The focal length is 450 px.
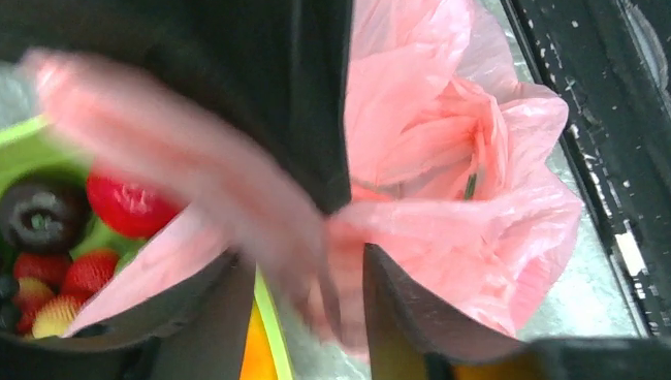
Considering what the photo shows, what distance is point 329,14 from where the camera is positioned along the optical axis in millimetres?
119

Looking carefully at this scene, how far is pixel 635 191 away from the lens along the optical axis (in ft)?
1.020

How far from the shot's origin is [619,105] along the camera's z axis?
1.030 feet

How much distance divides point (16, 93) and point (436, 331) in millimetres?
416

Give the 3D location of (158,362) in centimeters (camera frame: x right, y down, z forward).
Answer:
(-2.5, 2.4, 6.1)

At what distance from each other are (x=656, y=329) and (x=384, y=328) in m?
0.309

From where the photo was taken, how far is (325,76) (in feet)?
0.412

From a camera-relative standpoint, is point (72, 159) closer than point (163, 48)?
No

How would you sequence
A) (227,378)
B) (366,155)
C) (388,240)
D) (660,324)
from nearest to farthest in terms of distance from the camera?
(227,378)
(388,240)
(366,155)
(660,324)

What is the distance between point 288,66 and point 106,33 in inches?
1.80

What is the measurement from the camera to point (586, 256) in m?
0.314

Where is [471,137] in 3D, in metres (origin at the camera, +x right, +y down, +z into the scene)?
(0.059, -0.023, 0.196)

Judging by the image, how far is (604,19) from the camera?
0.316 m

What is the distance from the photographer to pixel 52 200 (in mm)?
297

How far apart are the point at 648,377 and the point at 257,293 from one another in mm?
239

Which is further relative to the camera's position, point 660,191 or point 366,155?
point 660,191

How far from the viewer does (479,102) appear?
194 millimetres

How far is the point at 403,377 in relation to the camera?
6.9cm

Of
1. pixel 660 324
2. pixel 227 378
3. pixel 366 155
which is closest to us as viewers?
pixel 227 378

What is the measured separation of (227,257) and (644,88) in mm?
323

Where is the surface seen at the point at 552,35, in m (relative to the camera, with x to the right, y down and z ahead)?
(0.154, -0.110, 0.320)

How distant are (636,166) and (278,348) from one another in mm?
271

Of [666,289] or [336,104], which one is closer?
[336,104]
